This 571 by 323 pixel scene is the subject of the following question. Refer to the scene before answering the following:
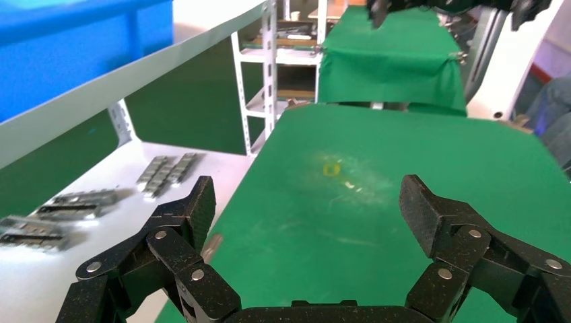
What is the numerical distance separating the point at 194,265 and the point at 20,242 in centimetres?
66.3

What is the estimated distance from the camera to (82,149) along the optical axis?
205.9 centimetres

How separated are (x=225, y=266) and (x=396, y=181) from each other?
1.099 ft

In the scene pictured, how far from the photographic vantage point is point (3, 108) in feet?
0.594

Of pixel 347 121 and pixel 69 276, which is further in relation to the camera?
pixel 347 121

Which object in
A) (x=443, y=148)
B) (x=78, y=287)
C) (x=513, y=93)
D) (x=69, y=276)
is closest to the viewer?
(x=78, y=287)

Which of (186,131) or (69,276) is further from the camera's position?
(186,131)

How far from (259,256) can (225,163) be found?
40.2 centimetres

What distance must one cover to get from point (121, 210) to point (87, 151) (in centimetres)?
175.6

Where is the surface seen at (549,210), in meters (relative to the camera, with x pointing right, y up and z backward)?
(0.434, -0.075, -0.478)

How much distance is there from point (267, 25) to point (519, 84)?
164.1 centimetres

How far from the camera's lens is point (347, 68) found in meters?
1.274

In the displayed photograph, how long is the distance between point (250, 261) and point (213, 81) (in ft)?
9.245

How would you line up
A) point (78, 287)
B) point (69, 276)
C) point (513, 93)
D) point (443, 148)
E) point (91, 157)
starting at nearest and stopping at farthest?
point (78, 287), point (69, 276), point (443, 148), point (513, 93), point (91, 157)

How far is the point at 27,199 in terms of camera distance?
1.656 metres

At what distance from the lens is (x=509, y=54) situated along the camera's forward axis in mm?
1520

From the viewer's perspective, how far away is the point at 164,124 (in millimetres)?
2259

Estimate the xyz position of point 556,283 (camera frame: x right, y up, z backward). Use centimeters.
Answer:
(7.8, -3.4, -8.4)

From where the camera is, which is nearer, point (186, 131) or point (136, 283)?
point (136, 283)

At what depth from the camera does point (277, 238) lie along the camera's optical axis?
43.2 cm

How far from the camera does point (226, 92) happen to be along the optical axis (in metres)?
2.702

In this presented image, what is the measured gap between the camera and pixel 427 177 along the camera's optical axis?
21.39 inches

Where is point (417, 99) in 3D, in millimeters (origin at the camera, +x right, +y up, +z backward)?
(574, 289, -1274)
